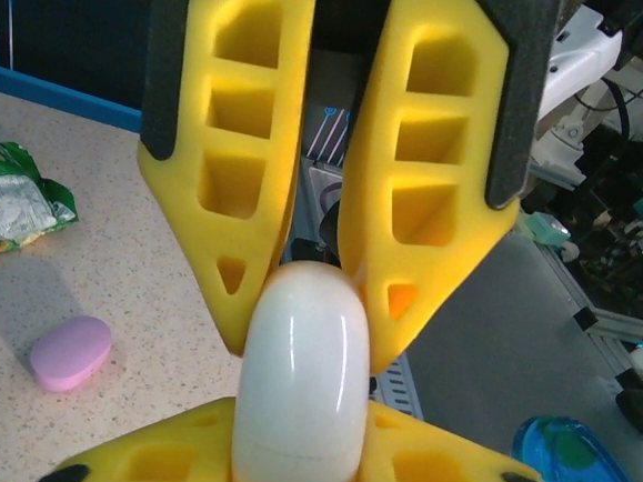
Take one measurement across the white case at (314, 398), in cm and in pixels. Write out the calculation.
Actual span ≈ 1.9 cm
Edge pixels: (238, 391), (366, 403)
Span in the image = √((366 − 238)² + (403 − 391)²) = 129 px
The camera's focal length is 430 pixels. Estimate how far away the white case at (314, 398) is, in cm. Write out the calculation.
Depth = focal length × actual span / span in the image = 430 × 1.9 / 129 = 6.3 cm
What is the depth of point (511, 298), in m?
0.654
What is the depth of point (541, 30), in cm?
6.6
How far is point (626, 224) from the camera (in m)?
2.501
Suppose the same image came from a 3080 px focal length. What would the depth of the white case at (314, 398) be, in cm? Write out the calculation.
Depth = focal length × actual span / span in the image = 3080 × 1.9 / 129 = 45.4 cm
